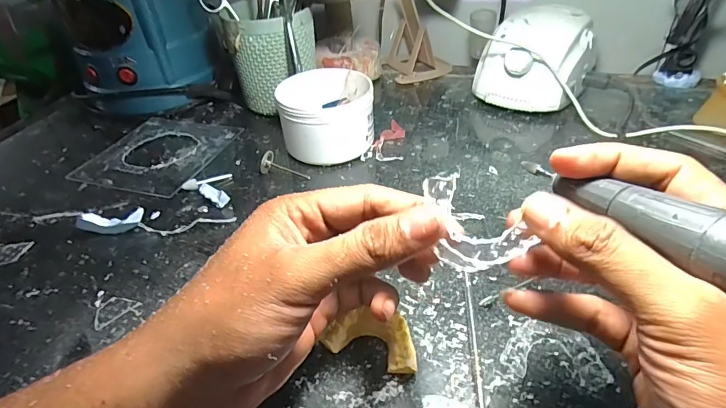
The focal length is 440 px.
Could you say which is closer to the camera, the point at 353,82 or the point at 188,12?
the point at 353,82

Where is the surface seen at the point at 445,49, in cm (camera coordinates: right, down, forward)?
(10.9, -20.4, 58.1)

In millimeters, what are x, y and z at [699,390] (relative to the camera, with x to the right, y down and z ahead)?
(101, 56, 132)

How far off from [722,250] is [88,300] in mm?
354

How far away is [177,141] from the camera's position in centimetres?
47.5

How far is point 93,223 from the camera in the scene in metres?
0.35

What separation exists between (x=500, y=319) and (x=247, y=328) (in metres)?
0.17

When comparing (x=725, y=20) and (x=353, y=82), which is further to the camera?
(x=725, y=20)

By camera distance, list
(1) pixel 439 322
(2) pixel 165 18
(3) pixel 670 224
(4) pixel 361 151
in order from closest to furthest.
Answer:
(3) pixel 670 224
(1) pixel 439 322
(4) pixel 361 151
(2) pixel 165 18

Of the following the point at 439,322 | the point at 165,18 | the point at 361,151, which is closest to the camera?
the point at 439,322

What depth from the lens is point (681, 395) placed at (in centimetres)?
13.6

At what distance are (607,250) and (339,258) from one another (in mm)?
99

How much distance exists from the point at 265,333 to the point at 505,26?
0.44m

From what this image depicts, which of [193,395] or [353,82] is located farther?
[353,82]

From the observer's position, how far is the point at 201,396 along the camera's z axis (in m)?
0.18

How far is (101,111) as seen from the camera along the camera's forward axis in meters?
0.53

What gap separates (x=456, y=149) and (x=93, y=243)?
0.33 metres

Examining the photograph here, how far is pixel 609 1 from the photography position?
53.5 cm

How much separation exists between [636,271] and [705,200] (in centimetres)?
5.0

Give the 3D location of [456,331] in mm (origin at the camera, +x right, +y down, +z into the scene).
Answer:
(57, 78, 271)

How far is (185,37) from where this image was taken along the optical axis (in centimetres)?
51.4

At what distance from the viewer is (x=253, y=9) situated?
1.654 feet

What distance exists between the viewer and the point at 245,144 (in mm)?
462
